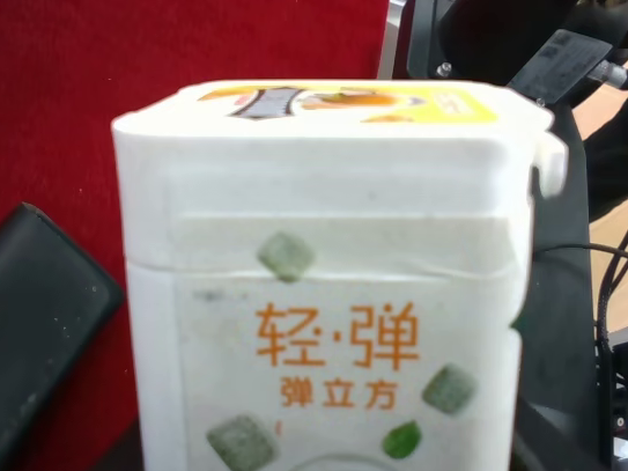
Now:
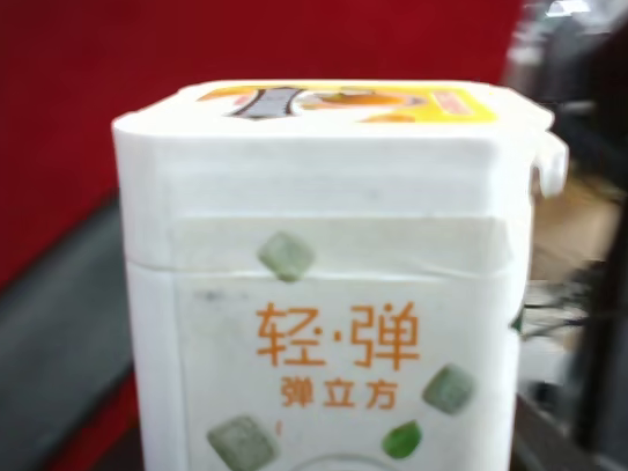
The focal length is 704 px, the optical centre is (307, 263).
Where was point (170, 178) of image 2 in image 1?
moved
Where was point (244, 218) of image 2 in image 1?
moved
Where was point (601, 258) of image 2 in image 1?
hidden
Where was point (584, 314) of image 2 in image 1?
hidden
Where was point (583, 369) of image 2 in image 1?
hidden
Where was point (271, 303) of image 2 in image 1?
moved
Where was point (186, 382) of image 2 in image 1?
moved
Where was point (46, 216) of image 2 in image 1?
out of view
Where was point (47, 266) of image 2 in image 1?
out of view
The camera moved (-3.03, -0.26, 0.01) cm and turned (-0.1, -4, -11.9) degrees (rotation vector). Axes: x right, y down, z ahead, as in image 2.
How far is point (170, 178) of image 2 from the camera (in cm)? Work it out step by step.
Same point in image 1: it moved, so can't triangulate
Depth ≈ 6.8 cm
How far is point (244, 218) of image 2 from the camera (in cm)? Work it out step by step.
Same point in image 1: it moved, so can't triangulate
Depth ≈ 6.9 cm
